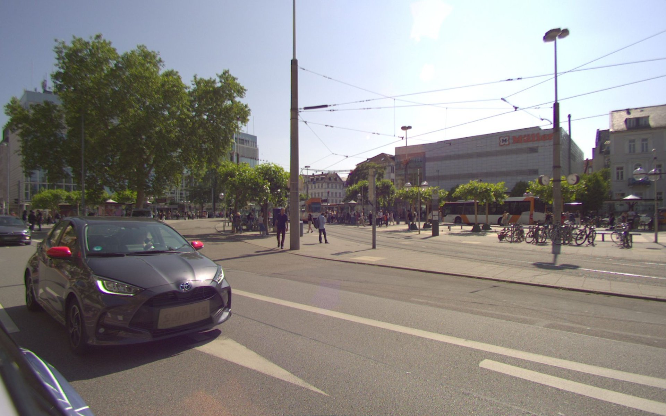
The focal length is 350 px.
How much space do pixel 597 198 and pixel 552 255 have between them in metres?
44.2

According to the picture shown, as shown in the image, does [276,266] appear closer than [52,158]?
Yes

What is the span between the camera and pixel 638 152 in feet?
171

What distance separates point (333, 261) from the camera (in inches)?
506

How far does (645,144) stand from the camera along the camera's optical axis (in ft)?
170

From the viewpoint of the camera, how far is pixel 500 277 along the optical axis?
9435mm

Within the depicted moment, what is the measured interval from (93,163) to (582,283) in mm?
34679

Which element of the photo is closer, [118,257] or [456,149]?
[118,257]

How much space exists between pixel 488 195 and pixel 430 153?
145 ft

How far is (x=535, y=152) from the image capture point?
58804 mm

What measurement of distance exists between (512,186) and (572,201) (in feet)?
128

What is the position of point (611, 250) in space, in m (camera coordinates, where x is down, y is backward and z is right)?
(2.01, -16.52, 13.52)

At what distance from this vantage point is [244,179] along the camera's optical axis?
24.2 metres

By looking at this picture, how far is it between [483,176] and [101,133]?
58783 millimetres

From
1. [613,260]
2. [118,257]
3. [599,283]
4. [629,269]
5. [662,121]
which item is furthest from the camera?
[662,121]

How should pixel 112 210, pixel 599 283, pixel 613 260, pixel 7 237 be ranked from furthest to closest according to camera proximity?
pixel 112 210 → pixel 7 237 → pixel 613 260 → pixel 599 283

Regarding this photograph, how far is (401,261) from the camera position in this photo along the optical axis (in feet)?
42.9

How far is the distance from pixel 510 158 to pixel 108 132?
60.2 m

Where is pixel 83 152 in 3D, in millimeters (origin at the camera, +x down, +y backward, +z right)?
(-4784, -31302, -22117)

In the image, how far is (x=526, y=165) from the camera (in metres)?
59.5

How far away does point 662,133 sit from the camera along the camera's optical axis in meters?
50.5

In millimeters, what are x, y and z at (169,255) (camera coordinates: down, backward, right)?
(764, -5584, -2551)

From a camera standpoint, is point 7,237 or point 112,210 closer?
point 7,237
